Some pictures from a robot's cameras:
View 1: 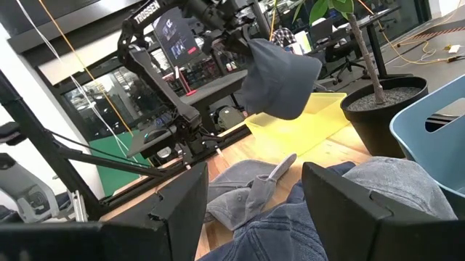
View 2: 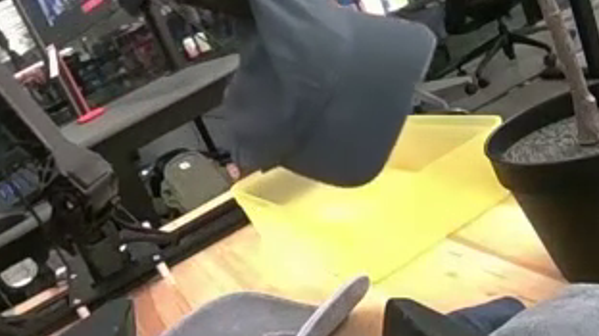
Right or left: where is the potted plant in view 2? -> right
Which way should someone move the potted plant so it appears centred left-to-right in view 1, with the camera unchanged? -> left
